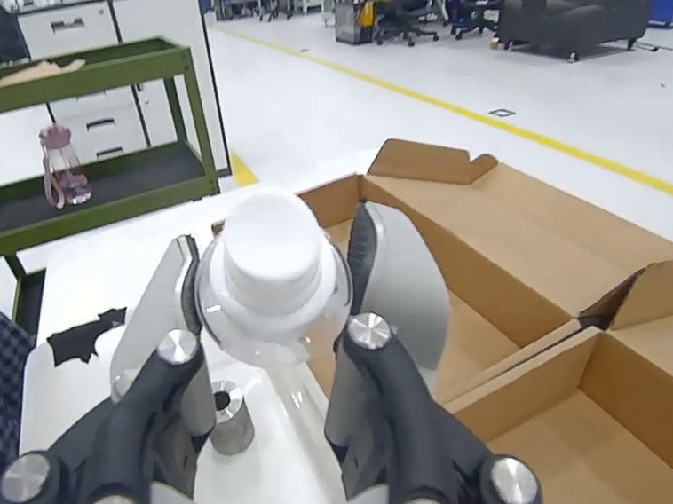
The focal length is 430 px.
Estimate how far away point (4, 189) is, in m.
1.183
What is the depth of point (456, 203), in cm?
52.5
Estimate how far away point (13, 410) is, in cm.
65.0
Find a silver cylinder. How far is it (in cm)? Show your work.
Location: (233, 432)
Endpoints: (232, 382), (232, 455)
Span in the image = 455 - 382 = 73 px
Actual span ~ 6.1 cm
Depth = focal length * actual span / span in the image = 430 * 6.1 / 73 = 35.9 cm
